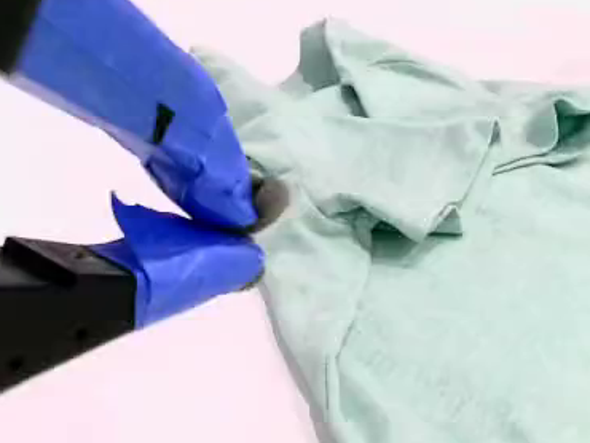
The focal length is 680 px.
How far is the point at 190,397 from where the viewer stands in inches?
6.33

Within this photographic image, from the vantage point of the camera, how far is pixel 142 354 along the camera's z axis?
17.7cm

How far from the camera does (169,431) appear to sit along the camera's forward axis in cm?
15.1

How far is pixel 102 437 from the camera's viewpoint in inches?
5.95

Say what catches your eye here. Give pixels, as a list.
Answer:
- tucked sleeves (423, 142)

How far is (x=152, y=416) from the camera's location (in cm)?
15.6

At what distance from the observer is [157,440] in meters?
0.149
